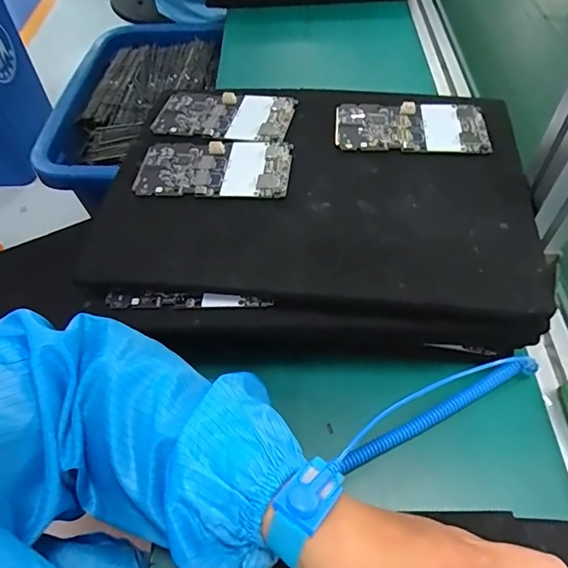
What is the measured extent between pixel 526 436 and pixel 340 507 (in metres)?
0.185

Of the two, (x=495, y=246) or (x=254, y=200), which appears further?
(x=254, y=200)

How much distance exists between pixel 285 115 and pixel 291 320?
20.2 centimetres

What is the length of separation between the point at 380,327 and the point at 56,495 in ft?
0.772

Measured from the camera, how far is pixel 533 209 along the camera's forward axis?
354mm

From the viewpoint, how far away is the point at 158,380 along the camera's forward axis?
298 mm

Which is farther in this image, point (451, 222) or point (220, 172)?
point (220, 172)

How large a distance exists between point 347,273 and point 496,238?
0.374 ft

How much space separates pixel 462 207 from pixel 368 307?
0.117 metres

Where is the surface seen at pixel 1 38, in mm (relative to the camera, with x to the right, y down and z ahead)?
(-738, -641, 1188)

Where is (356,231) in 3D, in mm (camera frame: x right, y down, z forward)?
(56, -40, 348)

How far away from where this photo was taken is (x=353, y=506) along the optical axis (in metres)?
0.246

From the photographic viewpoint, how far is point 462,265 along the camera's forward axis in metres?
0.322

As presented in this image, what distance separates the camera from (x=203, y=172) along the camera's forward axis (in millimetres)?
384

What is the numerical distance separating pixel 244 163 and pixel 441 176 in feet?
0.541

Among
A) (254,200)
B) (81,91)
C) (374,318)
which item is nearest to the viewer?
(374,318)

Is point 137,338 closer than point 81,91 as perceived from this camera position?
Yes

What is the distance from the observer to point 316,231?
1.152 feet

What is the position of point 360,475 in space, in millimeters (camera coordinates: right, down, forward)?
(57, 142, 337)

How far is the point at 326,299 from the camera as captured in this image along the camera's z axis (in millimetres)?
317

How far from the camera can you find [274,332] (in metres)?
0.345

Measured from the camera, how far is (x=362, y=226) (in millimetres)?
351

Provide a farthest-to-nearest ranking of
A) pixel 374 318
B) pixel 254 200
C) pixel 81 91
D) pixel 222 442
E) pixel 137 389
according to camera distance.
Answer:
pixel 81 91 → pixel 254 200 → pixel 374 318 → pixel 137 389 → pixel 222 442
